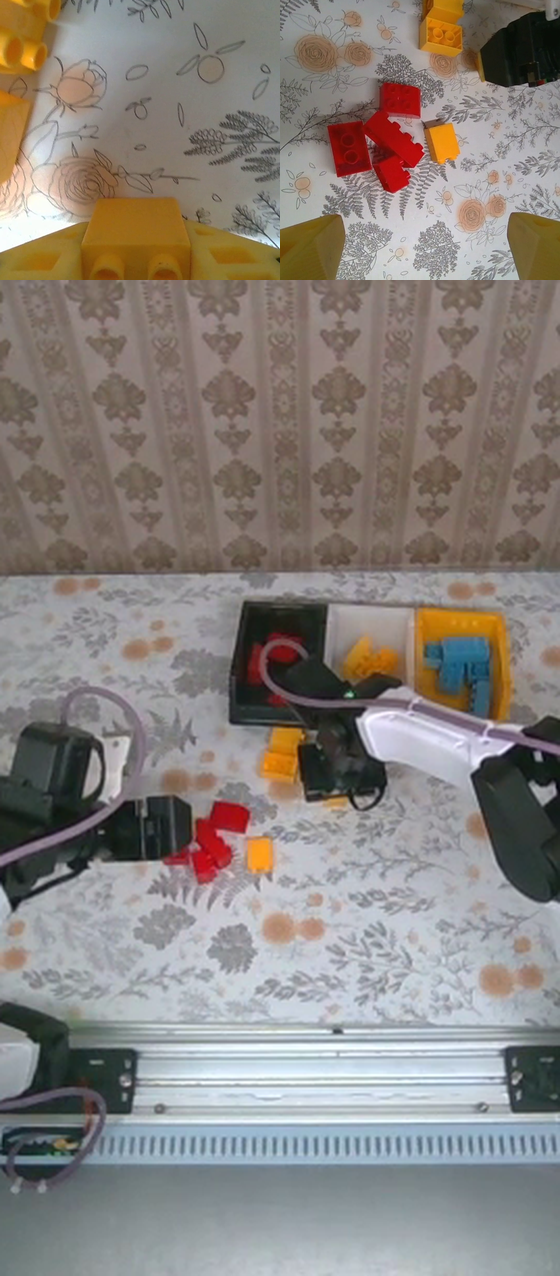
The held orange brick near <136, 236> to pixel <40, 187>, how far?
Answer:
4.7 cm.
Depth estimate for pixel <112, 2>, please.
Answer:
8.1 cm.
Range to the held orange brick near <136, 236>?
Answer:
7.4 cm.
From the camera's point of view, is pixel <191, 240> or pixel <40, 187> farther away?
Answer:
Pixel <40, 187>.
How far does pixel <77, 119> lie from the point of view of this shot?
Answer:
9.0 cm.
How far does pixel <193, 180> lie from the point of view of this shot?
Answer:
9.4 cm.
